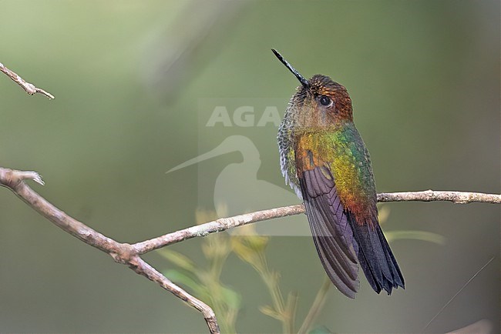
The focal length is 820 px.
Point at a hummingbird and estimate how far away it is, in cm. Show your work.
Pixel: (336, 185)
Edges: (274, 49), (378, 292)
Span in pixels = √((378 − 274)² + (292 − 49)²) = 264 px
True span ≈ 10.2 cm
Depth = focal length × true span / span in pixels = 820 × 10.2 / 264 = 31.7 cm
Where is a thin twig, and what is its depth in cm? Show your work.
Pixel: (439, 196)
Edges: (378, 196), (499, 198)
Span in pixels = √((499 − 378)² + (198 − 196)²) = 121 px
True span ≈ 4.8 cm
Depth = focal length × true span / span in pixels = 820 × 4.8 / 121 = 32.5 cm
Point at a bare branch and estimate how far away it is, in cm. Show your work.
Pixel: (216, 227)
Edges: (133, 247), (303, 205)
Span in pixels = √((303 − 133)² + (247 − 205)²) = 175 px
True span ≈ 6.1 cm
Depth = focal length × true span / span in pixels = 820 × 6.1 / 175 = 28.6 cm
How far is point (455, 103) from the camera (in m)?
0.365
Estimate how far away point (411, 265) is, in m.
0.348
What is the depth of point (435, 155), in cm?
35.8
